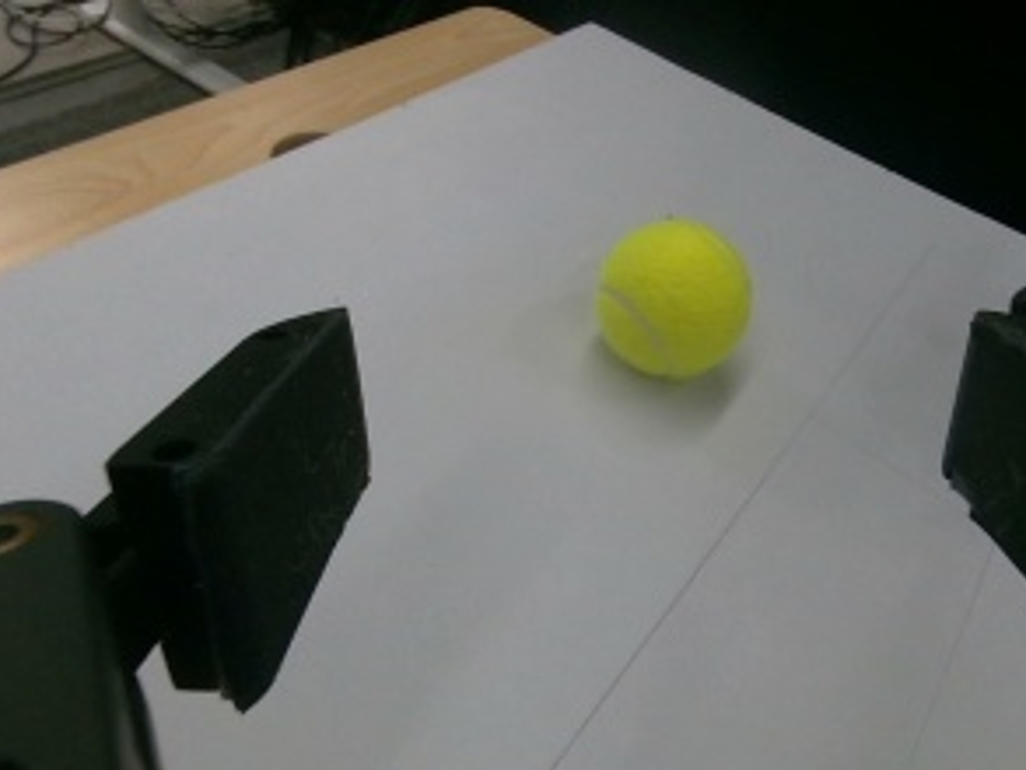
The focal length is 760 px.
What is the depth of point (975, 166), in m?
0.822
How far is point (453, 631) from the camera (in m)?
0.246
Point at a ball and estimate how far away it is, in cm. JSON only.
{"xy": [674, 295], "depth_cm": 29.6}
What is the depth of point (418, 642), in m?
0.242
